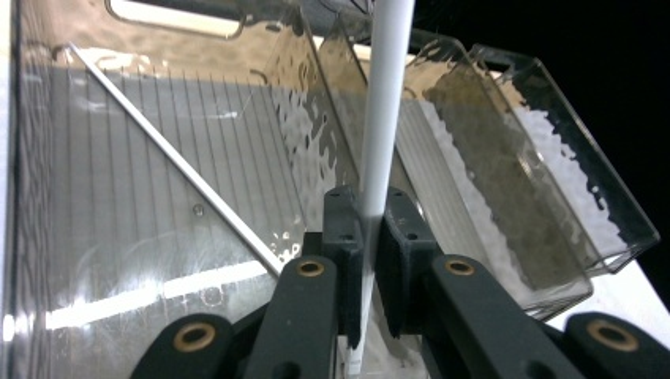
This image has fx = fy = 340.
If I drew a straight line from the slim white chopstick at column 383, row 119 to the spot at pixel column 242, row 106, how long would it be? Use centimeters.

21.9 centimeters.

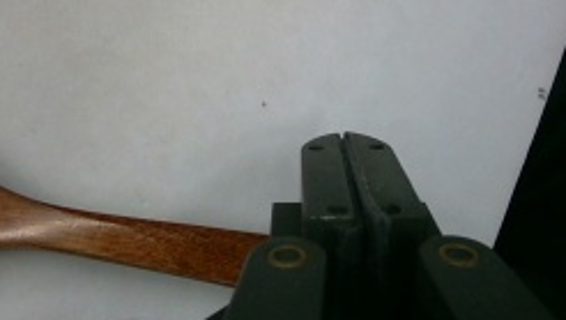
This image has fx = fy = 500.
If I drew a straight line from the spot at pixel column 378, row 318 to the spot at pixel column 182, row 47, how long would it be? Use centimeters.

7.6 centimeters.

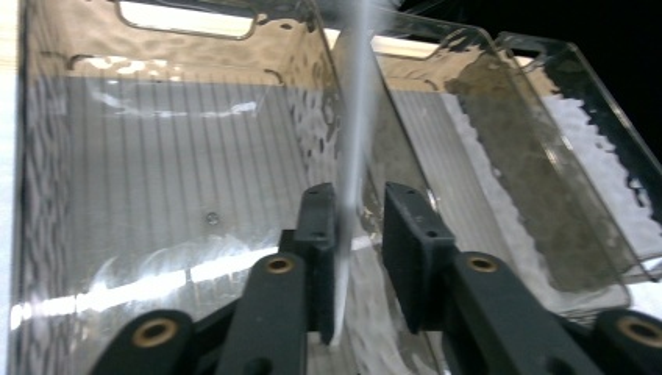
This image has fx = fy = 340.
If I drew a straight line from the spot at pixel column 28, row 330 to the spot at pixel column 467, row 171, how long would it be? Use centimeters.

33.8 centimeters.

